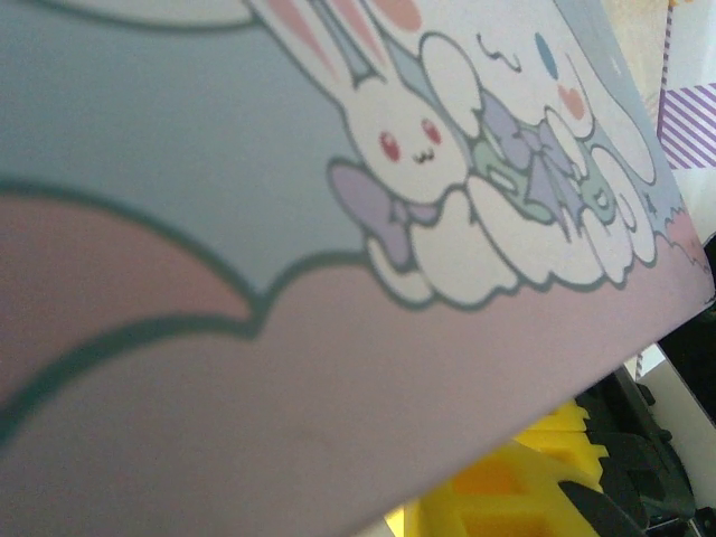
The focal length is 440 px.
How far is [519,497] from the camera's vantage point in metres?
0.059

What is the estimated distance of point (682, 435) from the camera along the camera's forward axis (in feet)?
0.446

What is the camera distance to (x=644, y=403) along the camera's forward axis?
0.137 m

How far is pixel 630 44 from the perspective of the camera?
1.213 feet

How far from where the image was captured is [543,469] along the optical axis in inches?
2.55

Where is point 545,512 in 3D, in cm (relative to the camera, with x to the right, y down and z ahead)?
(2.5, 3.1, 5.5)

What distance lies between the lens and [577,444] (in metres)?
0.112

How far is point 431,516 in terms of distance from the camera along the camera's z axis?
0.187 feet

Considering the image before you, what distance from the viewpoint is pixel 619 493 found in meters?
0.106

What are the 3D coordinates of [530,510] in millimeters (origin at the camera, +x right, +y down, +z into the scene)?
(23, 31, 56)

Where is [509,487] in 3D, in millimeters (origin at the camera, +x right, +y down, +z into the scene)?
(22, 30, 61)

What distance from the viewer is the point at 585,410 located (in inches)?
4.95
